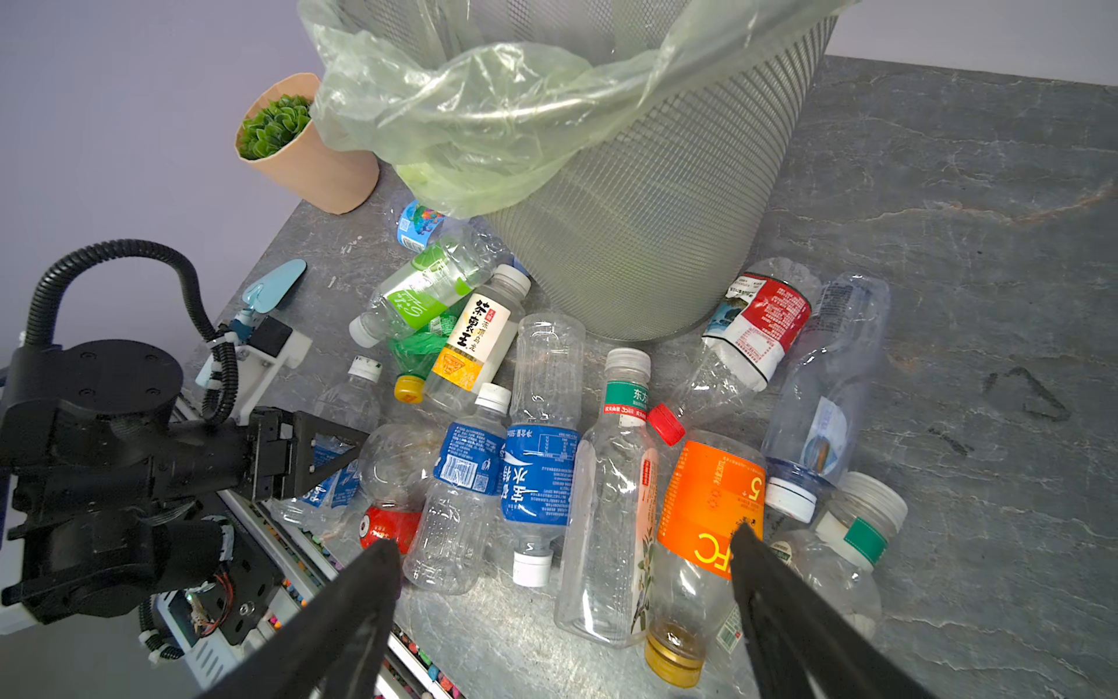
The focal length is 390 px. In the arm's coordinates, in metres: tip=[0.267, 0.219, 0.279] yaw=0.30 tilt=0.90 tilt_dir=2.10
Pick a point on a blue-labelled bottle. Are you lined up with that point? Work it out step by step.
Blue-labelled bottle: pixel (541, 445)
Going straight down, the gripper lands at: (643, 530)
Gap right in the picture ~ -0.076 m
Gap up in the picture ~ 0.059 m
Picture right, in the arm's axes = (cos(yaw), sin(yaw)) = (cos(0.30), sin(0.30)) = (0.955, 0.296)
Picture up, in the arm's axes = (-sin(yaw), cos(yaw)) = (-0.296, 0.955)
Move = gap right * picture right + gap up * picture up = -0.076 * (0.955, 0.296) + 0.059 * (-0.296, 0.955) = (-0.090, 0.034) m
New position = tip + move = (0.267, 0.219) + (-0.090, 0.034) = (0.177, 0.253) m
Distance to move = sqrt((-0.090)**2 + 0.034**2) = 0.096 m
Lined up (within 0.02 m)? 0.096 >= 0.02, so no
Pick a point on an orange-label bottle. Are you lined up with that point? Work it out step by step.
Orange-label bottle: pixel (716, 491)
Going straight down, the gripper lands at: (643, 530)
Gap right in the picture ~ 0.053 m
Gap up in the picture ~ 0.023 m
Picture right, in the arm's axes = (cos(yaw), sin(yaw)) = (cos(0.30), sin(0.30)) = (0.955, 0.296)
Picture up, in the arm's axes = (-sin(yaw), cos(yaw)) = (-0.296, 0.955)
Move = gap right * picture right + gap up * picture up = 0.053 * (0.955, 0.296) + 0.023 * (-0.296, 0.955) = (0.044, 0.038) m
New position = tip + move = (0.267, 0.219) + (0.044, 0.038) = (0.311, 0.257) m
Distance to move = sqrt(0.044**2 + 0.038**2) = 0.058 m
Lined up (within 0.02 m)? 0.058 >= 0.02, so no
